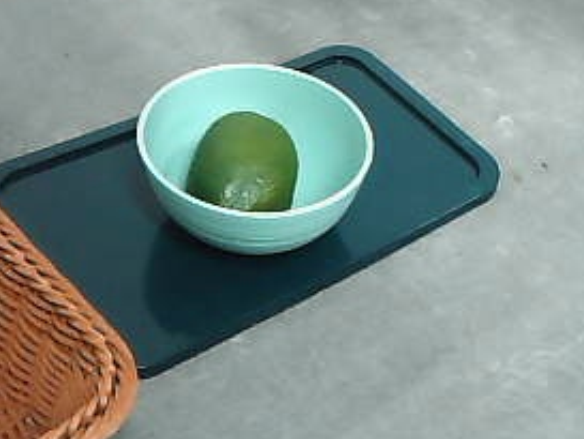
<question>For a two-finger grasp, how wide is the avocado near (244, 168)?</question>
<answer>It's about 5.4 centimetres across.</answer>
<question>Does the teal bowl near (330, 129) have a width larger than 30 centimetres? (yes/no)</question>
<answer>No.</answer>
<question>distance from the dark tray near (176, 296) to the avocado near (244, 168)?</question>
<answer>Around 7.5 centimetres.</answer>
